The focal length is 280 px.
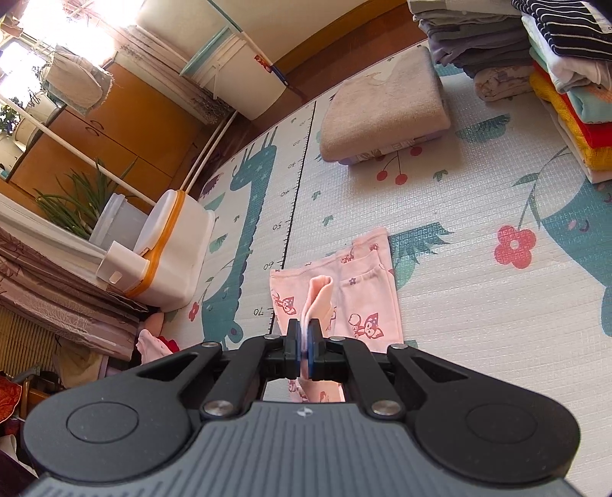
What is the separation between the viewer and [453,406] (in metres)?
0.050

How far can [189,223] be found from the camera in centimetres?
88.2

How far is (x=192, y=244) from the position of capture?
0.868 metres

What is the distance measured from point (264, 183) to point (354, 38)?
890 mm

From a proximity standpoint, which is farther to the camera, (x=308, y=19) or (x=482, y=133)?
(x=308, y=19)

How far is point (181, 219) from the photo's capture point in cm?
85.4

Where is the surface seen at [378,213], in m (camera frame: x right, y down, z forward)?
(0.126, -0.073, 0.454)

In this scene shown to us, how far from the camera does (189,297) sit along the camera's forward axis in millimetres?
818

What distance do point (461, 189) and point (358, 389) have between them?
38.9cm

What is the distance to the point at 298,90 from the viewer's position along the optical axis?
1097mm

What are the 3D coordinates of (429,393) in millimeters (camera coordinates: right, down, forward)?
(30, 32, 56)

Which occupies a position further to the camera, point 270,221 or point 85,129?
point 85,129

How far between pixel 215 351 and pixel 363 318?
313mm

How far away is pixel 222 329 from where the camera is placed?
0.621 m

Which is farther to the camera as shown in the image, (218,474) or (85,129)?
(85,129)

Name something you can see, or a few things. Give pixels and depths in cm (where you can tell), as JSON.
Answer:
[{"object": "pink garment", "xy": [367, 291], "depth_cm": 38.9}, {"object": "orange band", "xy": [153, 256]}, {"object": "folded beige towel", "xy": [383, 111], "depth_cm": 41.5}]

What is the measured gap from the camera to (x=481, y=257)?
30.0 cm

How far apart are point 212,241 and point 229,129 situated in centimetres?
93.2
